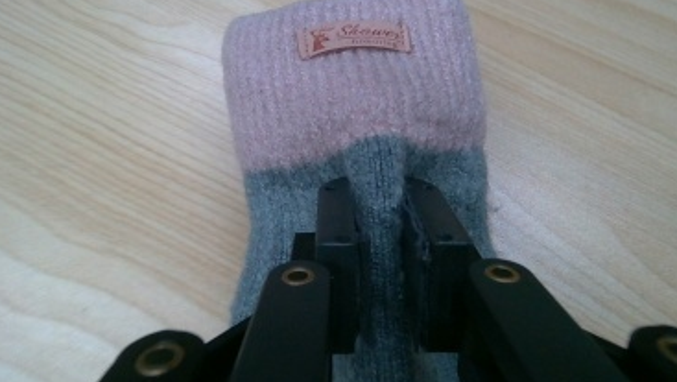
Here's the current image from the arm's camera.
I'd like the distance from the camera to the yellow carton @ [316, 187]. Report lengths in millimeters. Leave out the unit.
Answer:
Not visible
Give the pixel coordinates of a pink cuff.
Answer:
[356, 80]
How far are the spot at [513, 58] and the spot at [163, 119] from each other? Report lengths in millimeters. Leave out the unit.
Answer:
147
